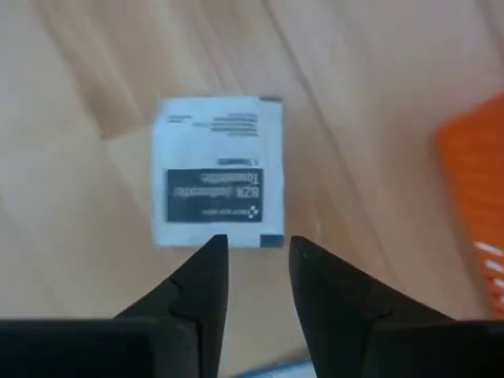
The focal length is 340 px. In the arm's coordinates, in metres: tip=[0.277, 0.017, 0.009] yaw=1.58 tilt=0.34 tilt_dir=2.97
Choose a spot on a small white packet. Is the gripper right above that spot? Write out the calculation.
Small white packet: at (218, 182)
Going straight down, the gripper lands at: (251, 238)
Offset right in the image ≈ -0.013 m
Offset up in the image ≈ 0.021 m
Image right, in the arm's axes = (cos(yaw), sin(yaw)) = (cos(1.58), sin(1.58)) = (-0.009, 1.000)
Image up, in the arm's axes = (-sin(yaw), cos(yaw)) = (-1.000, -0.009)
Move = offset right × image right + offset up × image up = -0.013 × (-0.009, 1.000) + 0.021 × (-1.000, -0.009) = (-0.021, -0.013) m
New position = tip + move = (0.277, 0.017) + (-0.021, -0.013) = (0.256, 0.004) m
Distance to move = √((-0.021)² + (-0.013)²) = 0.025 m
Lined up (within 0.02 m)? 0.025 ≥ 0.02, so no
